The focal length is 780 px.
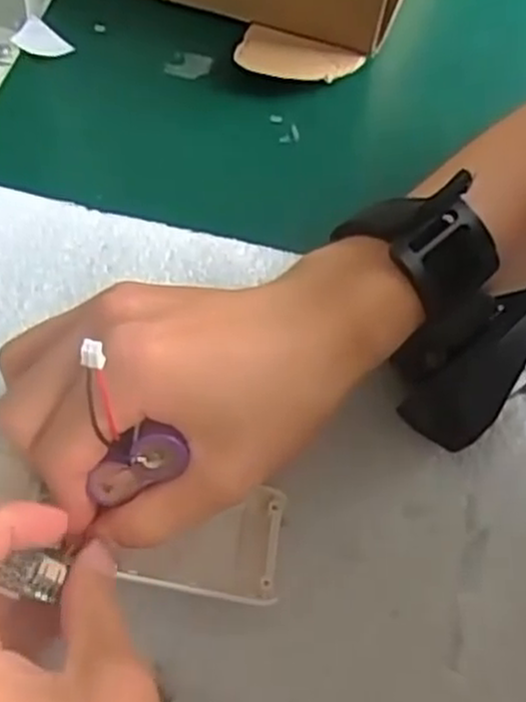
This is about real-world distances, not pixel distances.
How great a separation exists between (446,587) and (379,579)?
24 mm

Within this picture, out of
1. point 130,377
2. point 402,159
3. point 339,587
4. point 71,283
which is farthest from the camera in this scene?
point 402,159

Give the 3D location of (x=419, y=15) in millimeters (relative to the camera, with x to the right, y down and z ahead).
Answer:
(85, -186, 457)

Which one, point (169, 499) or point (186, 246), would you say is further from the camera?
point (186, 246)

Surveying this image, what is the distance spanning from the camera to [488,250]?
0.958ft

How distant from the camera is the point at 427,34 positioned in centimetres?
45.5

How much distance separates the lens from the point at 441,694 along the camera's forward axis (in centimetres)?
25.7

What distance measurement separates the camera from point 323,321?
0.839 feet

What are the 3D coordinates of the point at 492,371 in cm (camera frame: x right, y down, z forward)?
(8.6, 0.9, 30.3)

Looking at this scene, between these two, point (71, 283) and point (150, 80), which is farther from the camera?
point (150, 80)

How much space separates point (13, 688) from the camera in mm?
175

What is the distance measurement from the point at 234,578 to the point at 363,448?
0.256 feet

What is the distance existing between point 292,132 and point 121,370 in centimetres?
22.9

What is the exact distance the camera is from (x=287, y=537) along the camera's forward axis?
28.2 centimetres

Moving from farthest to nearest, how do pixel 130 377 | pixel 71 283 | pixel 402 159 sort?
pixel 402 159, pixel 71 283, pixel 130 377

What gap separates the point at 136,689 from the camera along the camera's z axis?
19.2 cm

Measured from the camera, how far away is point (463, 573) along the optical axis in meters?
0.281

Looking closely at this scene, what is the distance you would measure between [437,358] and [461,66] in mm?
228

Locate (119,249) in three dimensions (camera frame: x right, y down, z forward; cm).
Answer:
(-6.4, -4.4, 34.3)

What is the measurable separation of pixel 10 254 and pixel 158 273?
0.065m

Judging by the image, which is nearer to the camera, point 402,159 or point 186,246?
point 186,246

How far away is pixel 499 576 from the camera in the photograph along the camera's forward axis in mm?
282
